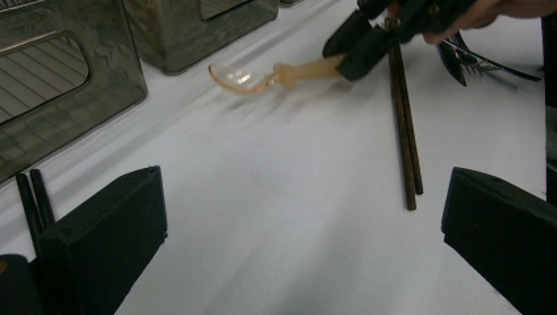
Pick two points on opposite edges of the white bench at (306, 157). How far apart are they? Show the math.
Physical size ≈ 33.6 cm
Opposite edges: (51, 157), (543, 157)
Size in the image = 543 - 51 = 492 px
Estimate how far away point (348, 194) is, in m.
0.173
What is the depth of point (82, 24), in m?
0.142
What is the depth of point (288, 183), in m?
0.173
